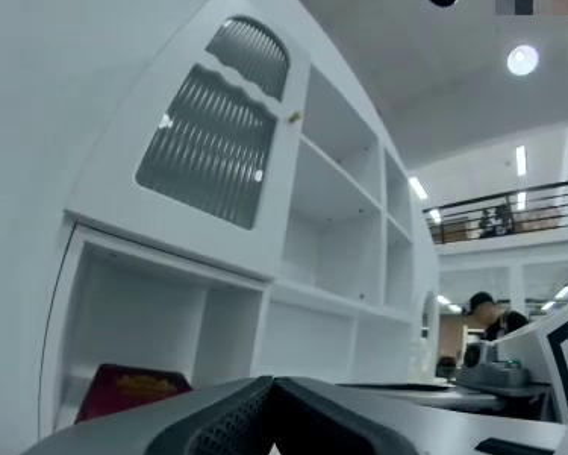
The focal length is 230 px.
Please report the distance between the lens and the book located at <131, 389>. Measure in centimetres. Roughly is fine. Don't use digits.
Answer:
twenty-four centimetres
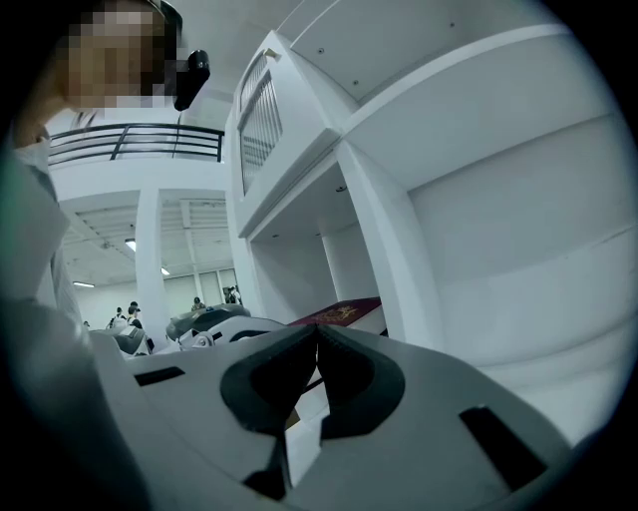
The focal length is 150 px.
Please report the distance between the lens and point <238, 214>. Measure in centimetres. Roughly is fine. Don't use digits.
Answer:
thirty centimetres
